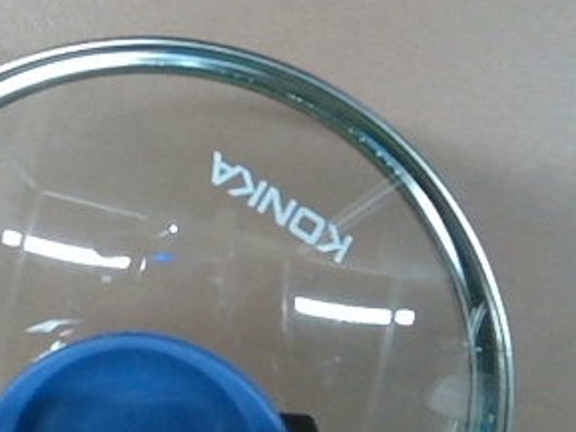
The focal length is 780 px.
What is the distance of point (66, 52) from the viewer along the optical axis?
17.1 cm

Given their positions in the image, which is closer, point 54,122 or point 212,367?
point 212,367

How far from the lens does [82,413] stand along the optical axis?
13.8 cm

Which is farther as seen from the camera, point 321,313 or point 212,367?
point 321,313

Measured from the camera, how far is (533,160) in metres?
0.32

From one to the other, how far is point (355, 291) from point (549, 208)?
0.297 feet

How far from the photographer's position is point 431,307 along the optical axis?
0.968 feet

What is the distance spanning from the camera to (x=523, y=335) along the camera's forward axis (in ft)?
1.09

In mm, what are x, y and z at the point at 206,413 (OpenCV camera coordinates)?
(-15, 36, 142)

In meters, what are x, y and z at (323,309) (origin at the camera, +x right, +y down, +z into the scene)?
(0.012, 0.034, 0.289)

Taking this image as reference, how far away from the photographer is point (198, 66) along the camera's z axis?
0.584 feet

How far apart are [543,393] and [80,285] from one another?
0.643ft

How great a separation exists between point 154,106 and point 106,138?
0.02 m

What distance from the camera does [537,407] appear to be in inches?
13.35

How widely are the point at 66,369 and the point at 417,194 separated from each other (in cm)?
9.4

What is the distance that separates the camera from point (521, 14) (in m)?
0.31

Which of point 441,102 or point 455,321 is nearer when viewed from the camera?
point 455,321

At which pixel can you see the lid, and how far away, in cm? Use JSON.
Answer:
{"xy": [162, 301], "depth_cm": 28.4}
